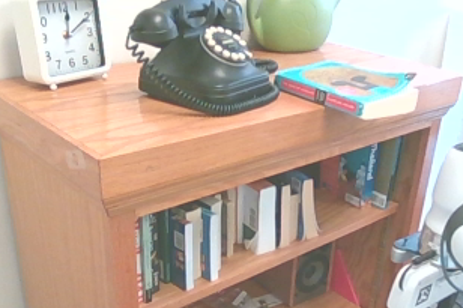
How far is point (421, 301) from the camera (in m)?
0.883
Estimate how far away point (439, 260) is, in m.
0.864
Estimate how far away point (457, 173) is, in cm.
80.4
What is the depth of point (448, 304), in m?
0.971
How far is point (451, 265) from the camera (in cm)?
86.1
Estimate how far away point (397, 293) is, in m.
0.867
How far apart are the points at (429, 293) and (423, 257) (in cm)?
6.7
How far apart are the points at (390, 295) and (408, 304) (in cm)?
3.0
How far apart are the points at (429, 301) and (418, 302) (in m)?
0.030
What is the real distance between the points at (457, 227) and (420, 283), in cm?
14.2
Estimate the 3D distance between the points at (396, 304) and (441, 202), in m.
0.163
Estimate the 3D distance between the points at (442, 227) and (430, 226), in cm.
2.0
